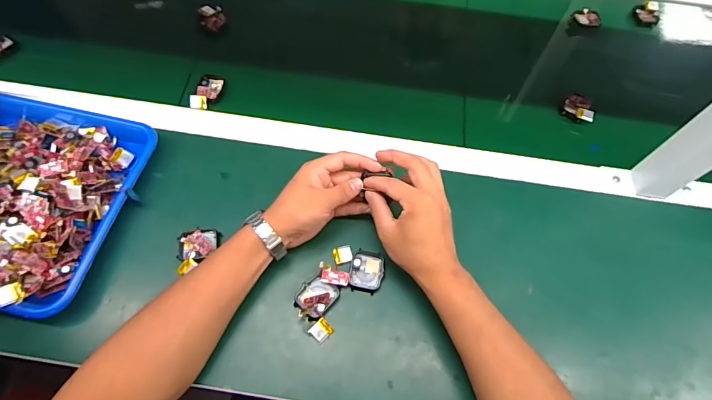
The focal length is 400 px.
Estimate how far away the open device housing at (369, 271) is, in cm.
46.4
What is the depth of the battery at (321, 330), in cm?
43.0
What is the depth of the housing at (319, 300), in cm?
44.1
